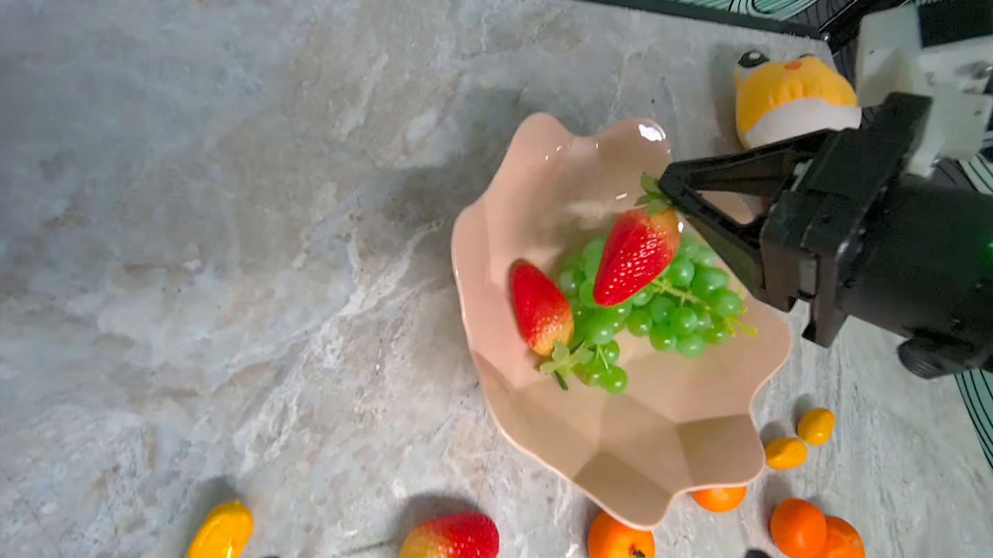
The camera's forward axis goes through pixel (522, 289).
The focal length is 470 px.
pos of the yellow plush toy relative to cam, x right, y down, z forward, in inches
(9.9, -6.9, 16.7)
